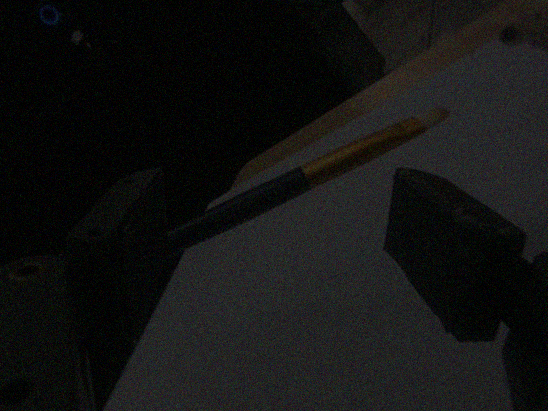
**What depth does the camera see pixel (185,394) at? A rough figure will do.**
311 mm

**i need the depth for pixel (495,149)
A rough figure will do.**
240 mm

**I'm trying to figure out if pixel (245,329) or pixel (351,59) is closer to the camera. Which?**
pixel (245,329)

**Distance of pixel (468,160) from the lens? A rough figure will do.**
251 mm

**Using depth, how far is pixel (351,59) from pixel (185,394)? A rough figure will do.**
1786 mm

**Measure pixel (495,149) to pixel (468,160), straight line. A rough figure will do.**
17 mm

